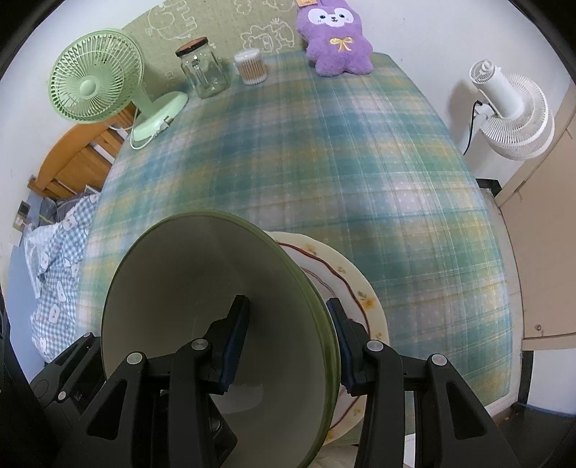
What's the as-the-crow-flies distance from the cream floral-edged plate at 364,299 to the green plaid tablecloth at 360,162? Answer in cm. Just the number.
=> 17.7
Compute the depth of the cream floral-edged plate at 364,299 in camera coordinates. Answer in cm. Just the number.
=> 16.3
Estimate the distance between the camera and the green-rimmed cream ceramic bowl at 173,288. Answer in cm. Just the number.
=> 11.7
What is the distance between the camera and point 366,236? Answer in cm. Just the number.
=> 22.4
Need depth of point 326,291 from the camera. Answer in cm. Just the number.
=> 16.7
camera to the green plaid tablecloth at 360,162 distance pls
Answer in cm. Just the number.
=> 25.6
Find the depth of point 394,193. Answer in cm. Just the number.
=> 23.3
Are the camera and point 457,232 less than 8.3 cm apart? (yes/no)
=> no
